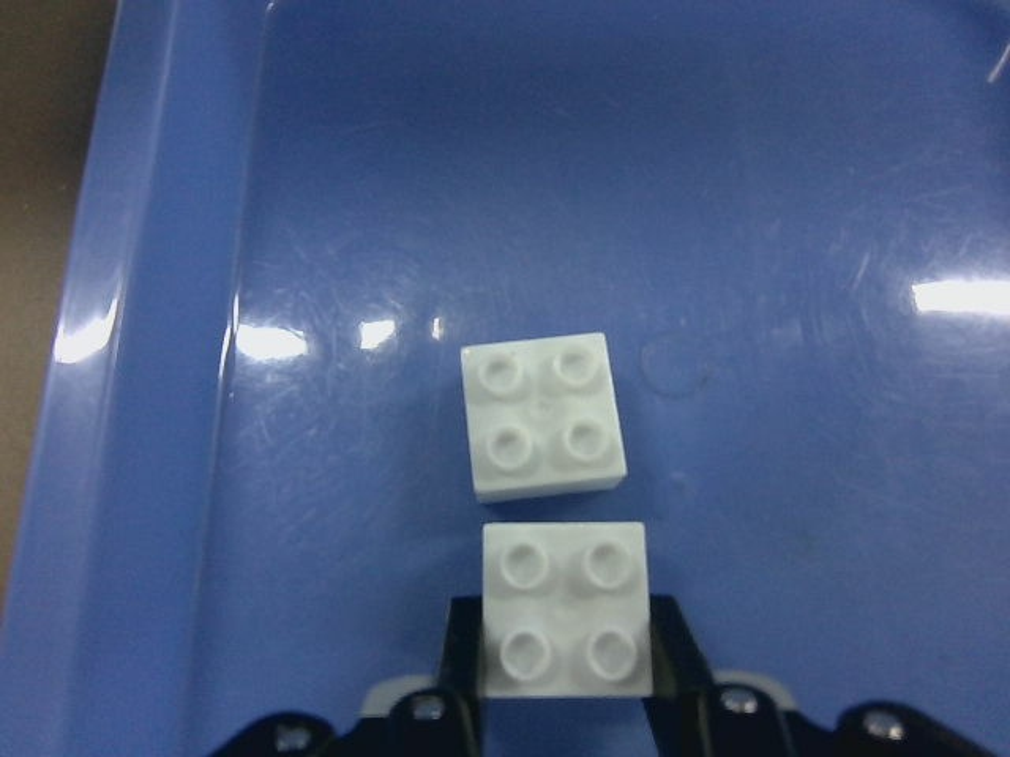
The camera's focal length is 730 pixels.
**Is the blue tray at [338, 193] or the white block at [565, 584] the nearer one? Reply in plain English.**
The white block is closest.

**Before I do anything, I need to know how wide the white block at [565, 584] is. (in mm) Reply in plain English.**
Something like 31 mm.

